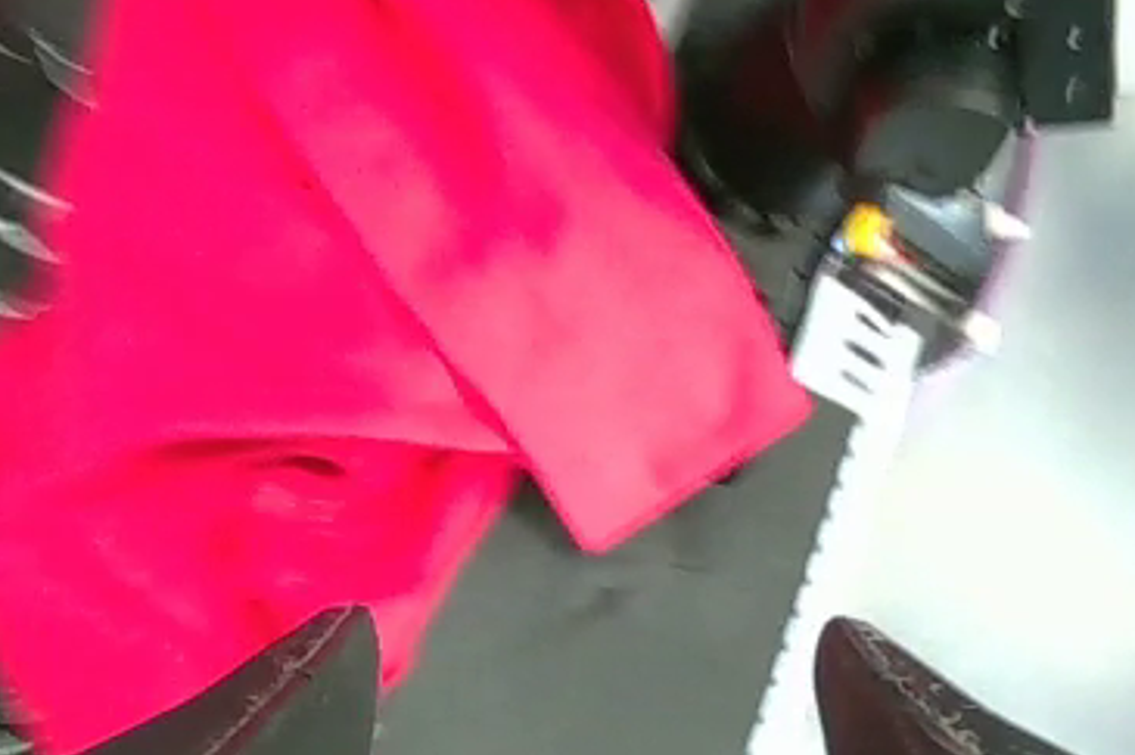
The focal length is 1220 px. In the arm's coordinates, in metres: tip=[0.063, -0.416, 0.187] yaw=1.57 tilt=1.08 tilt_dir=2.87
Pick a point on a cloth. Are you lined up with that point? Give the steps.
Cloth: pixel (390, 262)
Going straight down, the gripper lands at: (289, 662)
Error right in the picture ≈ 0.013 m
Error up in the picture ≈ 0.098 m
Picture right, in the arm's axes = (cos(yaw), sin(yaw)) = (cos(1.57), sin(1.57)) = (0.001, 1.000)
Picture up, in the arm's axes = (-sin(yaw), cos(yaw)) = (-1.000, 0.001)
Move = error right × picture right + error up × picture up = 0.013 × (0.001, 1.000) + 0.098 × (-1.000, 0.001) = (-0.098, 0.013) m
Target = tip + move = (0.063, -0.416) + (-0.098, 0.013) = (-0.035, -0.403) m
Length of the move = √((-0.098)² + 0.013²) = 0.099 m
Lined up (within 0.02 m)? 0.099 ≥ 0.02, so no
